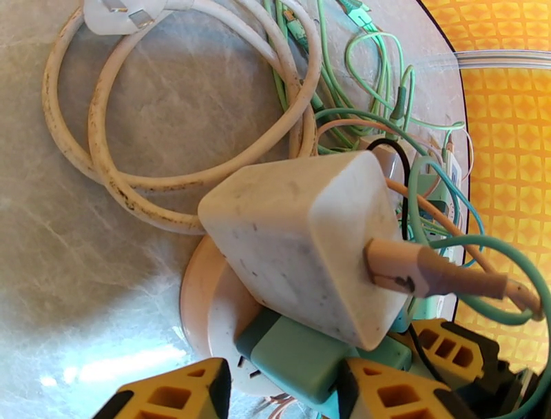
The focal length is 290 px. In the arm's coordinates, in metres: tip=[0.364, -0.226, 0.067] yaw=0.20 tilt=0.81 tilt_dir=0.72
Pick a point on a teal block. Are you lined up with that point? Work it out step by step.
Teal block: pixel (303, 358)
Going straight down, the gripper lands at: (284, 363)
Gap right in the image ≈ 0.004 m
Gap up in the image ≈ 0.003 m
Image right, in the arm's axes = (cos(yaw), sin(yaw)) = (cos(0.20), sin(0.20)) = (0.980, 0.199)
Image up, in the arm's axes = (-sin(yaw), cos(yaw)) = (-0.199, 0.980)
Move = gap right · image right + gap up · image up = 0.004 · (0.980, 0.199) + 0.003 · (-0.199, 0.980) = (0.003, 0.004) m
New position = tip + move = (0.364, -0.226) + (0.003, 0.004) = (0.367, -0.222) m
Distance to move = √(0.003² + 0.004²) = 0.005 m
Lined up (within 0.02 m)? 0.005 < 0.02, so yes
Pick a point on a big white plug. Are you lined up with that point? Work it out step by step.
Big white plug: pixel (303, 241)
Going straight down, the gripper lands at: (284, 363)
Gap right in the image ≈ -0.016 m (as if seen from straight overhead; perspective puts the point's pixel right of the landing spot)
Gap up in the image ≈ 0.047 m
Image right, in the arm's axes = (cos(yaw), sin(yaw)) = (cos(0.20), sin(0.20)) = (0.980, 0.199)
Image up, in the arm's axes = (-sin(yaw), cos(yaw)) = (-0.199, 0.980)
Move = gap right · image right + gap up · image up = -0.016 · (0.980, 0.199) + 0.047 · (-0.199, 0.980) = (-0.025, 0.043) m
New position = tip + move = (0.364, -0.226) + (-0.025, 0.043) = (0.339, -0.183) m
Distance to move = √((-0.025)² + 0.043²) = 0.050 m
Lined up (within 0.02 m)? 0.050 ≥ 0.02, so no
